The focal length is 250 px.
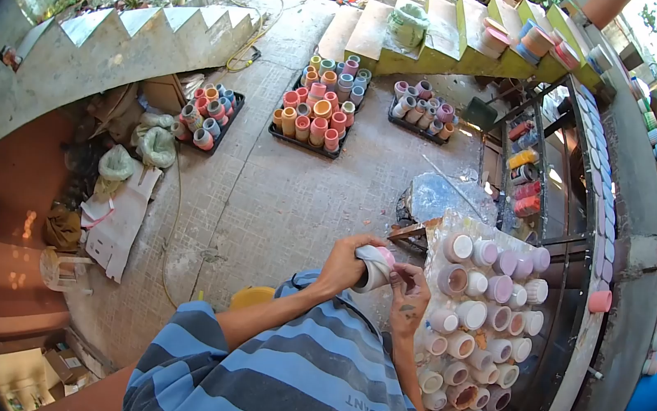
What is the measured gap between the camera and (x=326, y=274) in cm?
41.0

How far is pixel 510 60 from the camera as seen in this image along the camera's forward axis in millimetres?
1052

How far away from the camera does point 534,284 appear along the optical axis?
0.726 m

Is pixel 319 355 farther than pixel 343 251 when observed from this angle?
No

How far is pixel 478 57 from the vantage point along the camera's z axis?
1153mm

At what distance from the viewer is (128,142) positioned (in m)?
1.457

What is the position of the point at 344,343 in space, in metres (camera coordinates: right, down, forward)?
(0.022, 0.189, 0.309)

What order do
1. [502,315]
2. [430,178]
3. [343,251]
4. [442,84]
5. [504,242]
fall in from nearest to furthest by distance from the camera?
[343,251] → [502,315] → [504,242] → [430,178] → [442,84]

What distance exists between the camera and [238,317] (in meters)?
0.353

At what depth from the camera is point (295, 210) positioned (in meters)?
1.525

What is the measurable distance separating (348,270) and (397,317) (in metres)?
0.119

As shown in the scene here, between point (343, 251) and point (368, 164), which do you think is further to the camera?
point (368, 164)

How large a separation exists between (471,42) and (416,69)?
0.450m

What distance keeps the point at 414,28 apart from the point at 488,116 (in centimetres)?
97.6

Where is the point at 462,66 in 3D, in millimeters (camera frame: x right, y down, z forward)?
(860, -890, 1281)

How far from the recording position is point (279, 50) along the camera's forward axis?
1.766 metres

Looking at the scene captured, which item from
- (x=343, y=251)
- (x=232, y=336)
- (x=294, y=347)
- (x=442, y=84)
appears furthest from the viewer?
(x=442, y=84)

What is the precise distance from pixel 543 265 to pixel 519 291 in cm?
17.4

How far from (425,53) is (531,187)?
1.075 metres

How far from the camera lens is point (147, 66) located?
0.959 metres

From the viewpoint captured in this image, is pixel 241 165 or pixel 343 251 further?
pixel 241 165

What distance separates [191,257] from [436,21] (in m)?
2.250

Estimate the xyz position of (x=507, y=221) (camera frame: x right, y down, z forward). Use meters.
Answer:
(1.121, 0.101, 1.293)
